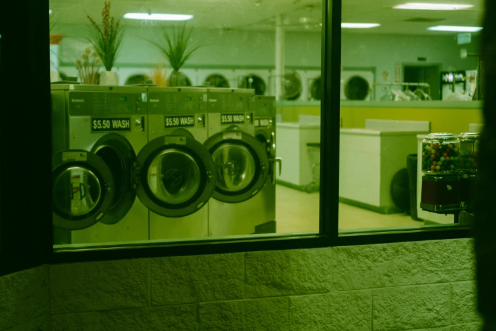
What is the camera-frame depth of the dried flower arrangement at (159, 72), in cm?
461.3
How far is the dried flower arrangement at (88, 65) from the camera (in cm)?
413.7
